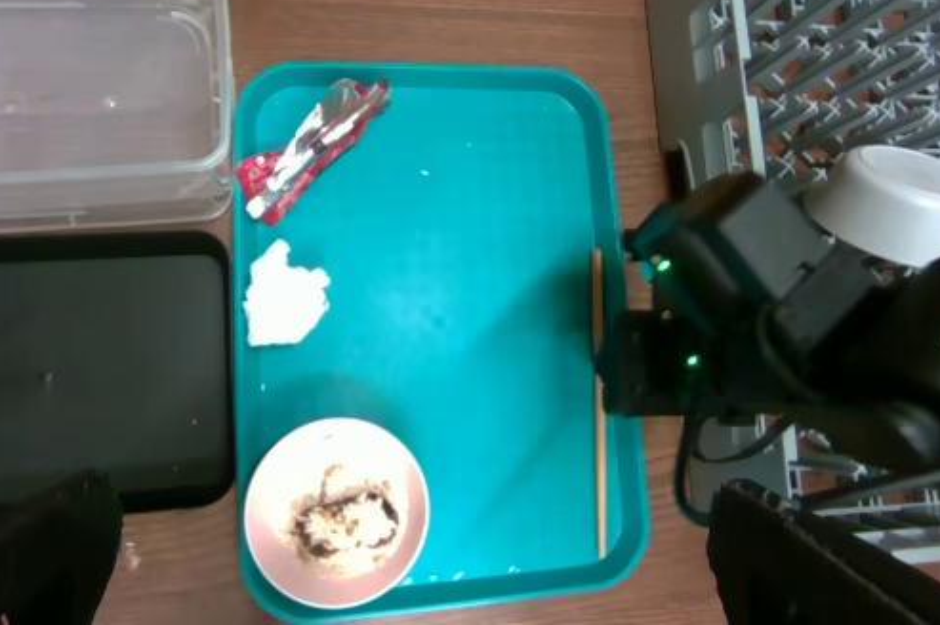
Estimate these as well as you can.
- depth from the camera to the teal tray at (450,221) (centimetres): 49.7
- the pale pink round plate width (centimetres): 12.0
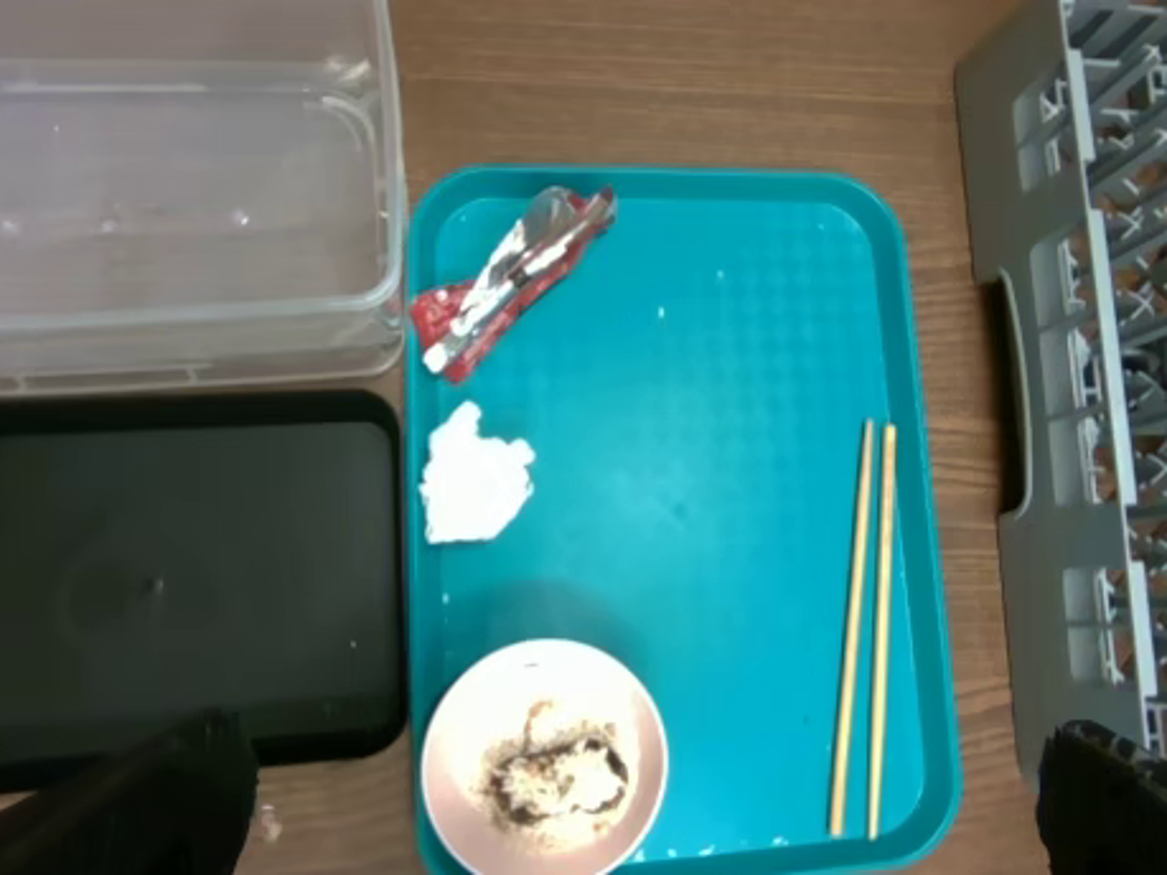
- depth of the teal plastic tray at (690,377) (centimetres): 49.7
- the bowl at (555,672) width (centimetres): 12.1
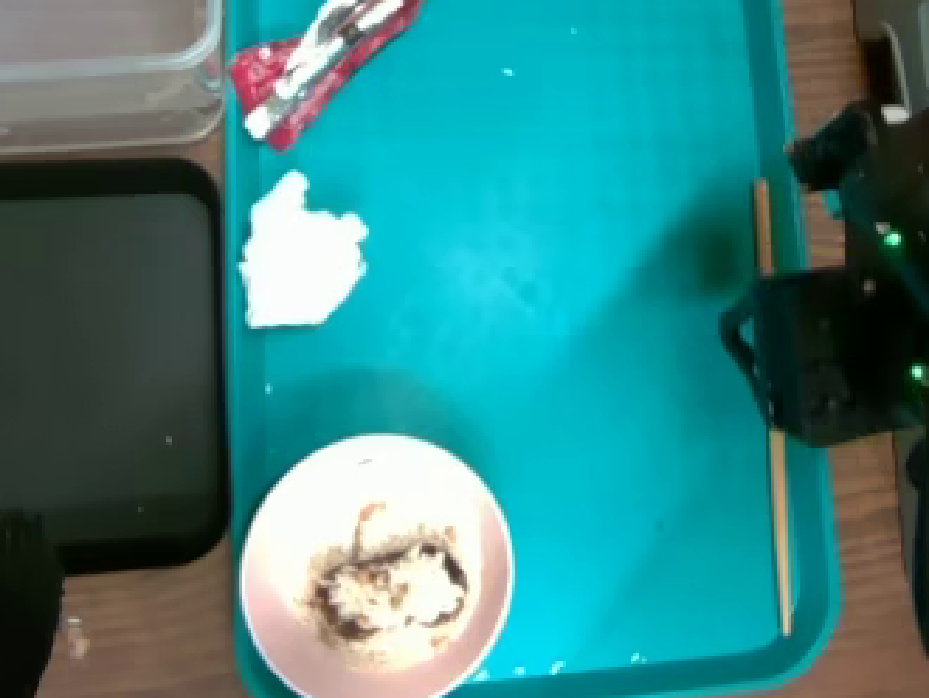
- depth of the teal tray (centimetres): 49.6
